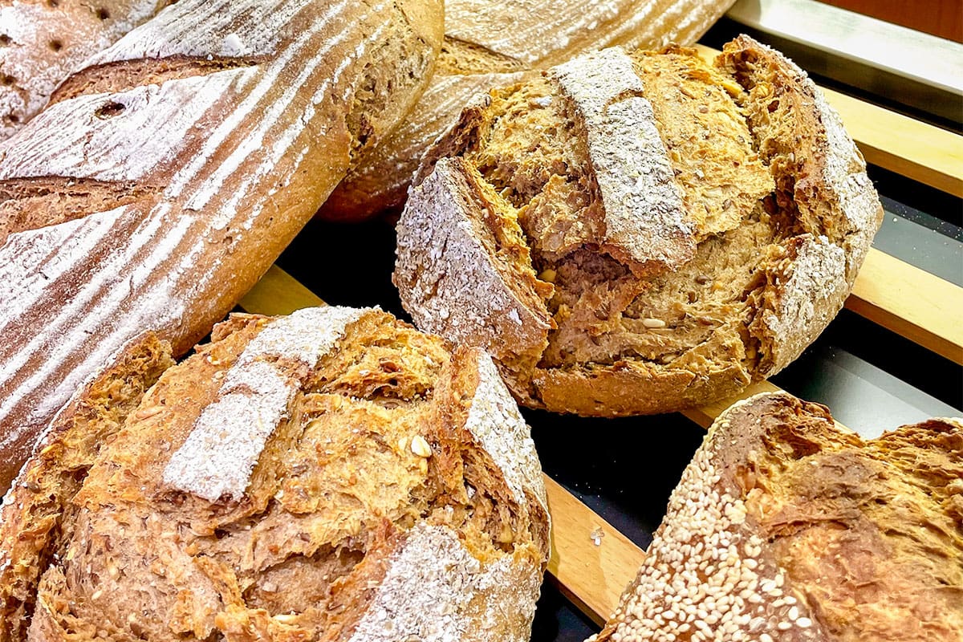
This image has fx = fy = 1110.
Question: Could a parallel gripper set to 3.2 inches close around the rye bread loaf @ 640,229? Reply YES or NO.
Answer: NO

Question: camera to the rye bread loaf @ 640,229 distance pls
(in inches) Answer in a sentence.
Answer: I'd estimate 17.2 inches.

